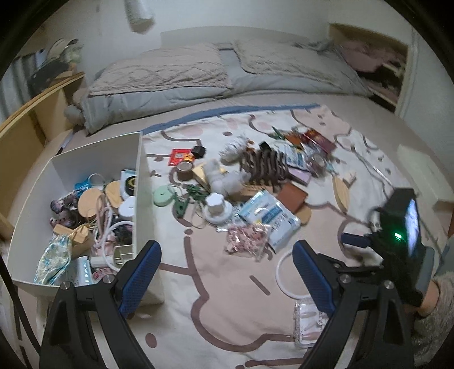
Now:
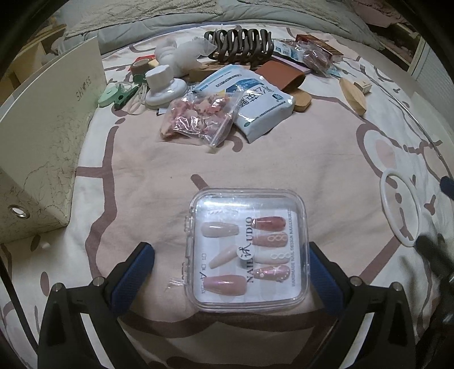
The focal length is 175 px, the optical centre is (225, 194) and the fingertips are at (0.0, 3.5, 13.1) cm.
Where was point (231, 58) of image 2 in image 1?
[259, 179]
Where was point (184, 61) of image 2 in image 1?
[231, 191]
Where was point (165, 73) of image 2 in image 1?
[221, 204]
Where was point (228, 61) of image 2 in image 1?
[256, 181]
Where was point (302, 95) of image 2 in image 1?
[305, 210]
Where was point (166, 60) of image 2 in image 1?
[217, 185]
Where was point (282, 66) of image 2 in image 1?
[293, 189]
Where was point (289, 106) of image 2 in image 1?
[297, 227]
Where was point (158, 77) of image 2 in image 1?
[217, 207]
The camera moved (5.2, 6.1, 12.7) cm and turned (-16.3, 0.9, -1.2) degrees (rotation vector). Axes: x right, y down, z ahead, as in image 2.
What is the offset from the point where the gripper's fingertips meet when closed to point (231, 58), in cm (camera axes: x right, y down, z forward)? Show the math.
Match in image 1: (259, 179)
Lens distortion: too large to triangulate
Estimated depth ≈ 17.4 cm
Right of the camera ≈ 0.8 cm
Down from the camera ≈ -17.5 cm
From the fingertips = (right, down, depth) − fingertips = (0.8, -17.5, 17.4) − (0.0, 3.5, 13.1) = (0.8, -21.0, 4.3) cm
Between the fingers? no
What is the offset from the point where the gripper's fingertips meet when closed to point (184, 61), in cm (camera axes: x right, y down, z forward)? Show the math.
Match in image 1: (231, 191)
Lens distortion: too large to triangulate
Estimated depth ≈ 15.1 cm
Right of the camera ≈ -4.7 cm
Down from the camera ≈ -15.0 cm
From the fingertips = (right, down, depth) − fingertips = (-4.7, -15.0, 15.1) − (0.0, 3.5, 13.1) = (-4.7, -18.5, 2.0) cm
Between the fingers? no
